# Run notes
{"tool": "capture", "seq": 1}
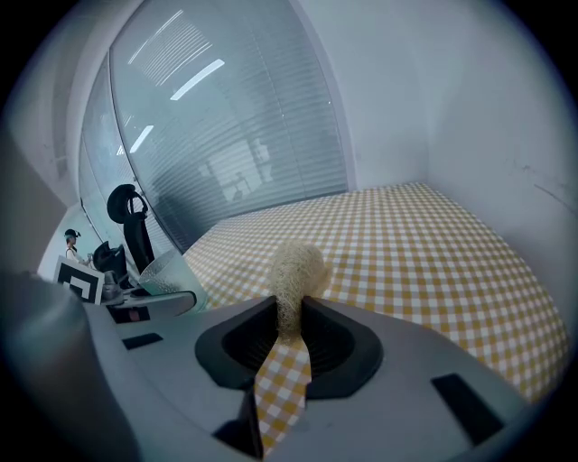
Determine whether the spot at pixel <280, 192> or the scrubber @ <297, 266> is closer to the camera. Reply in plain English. The scrubber @ <297, 266>.
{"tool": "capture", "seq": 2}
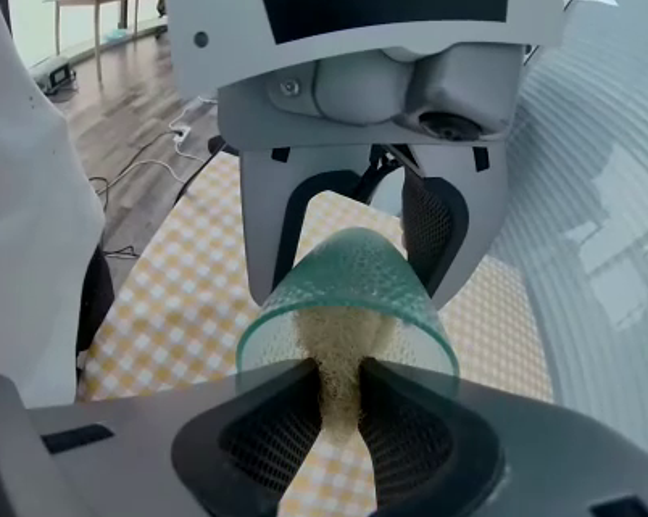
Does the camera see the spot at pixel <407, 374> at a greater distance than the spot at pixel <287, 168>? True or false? False
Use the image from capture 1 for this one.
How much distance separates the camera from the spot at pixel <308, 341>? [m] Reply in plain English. The camera is 0.089 metres from the spot at pixel <308, 341>.
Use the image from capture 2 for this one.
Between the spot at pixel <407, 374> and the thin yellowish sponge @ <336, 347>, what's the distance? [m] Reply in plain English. About 0.027 metres.
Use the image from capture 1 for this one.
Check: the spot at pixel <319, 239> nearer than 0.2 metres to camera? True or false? False
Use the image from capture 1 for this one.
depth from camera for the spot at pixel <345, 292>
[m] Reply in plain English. The camera is 0.151 metres from the spot at pixel <345, 292>.
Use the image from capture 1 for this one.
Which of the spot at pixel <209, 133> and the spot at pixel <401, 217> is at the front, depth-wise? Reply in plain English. the spot at pixel <401, 217>
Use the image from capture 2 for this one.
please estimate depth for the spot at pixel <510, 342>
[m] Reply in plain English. Maybe 0.314 metres.
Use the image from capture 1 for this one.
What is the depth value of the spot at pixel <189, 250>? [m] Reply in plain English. About 0.405 metres from the camera.
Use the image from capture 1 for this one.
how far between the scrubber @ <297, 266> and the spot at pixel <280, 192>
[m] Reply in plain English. That's roughly 0.416 metres.
